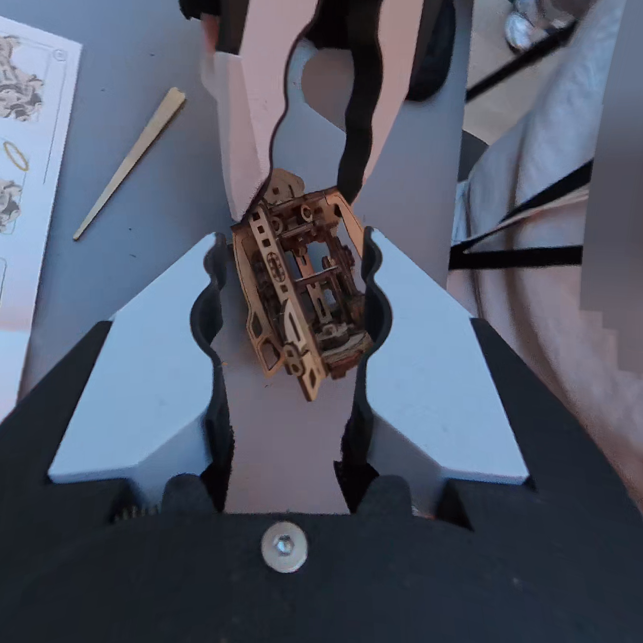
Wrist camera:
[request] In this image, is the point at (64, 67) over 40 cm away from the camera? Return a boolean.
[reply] false
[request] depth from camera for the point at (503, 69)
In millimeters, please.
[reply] 778 mm
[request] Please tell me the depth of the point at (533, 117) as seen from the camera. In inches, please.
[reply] 11.9 in
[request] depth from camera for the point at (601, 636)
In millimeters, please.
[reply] 53 mm
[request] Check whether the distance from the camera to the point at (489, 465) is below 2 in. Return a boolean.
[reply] false
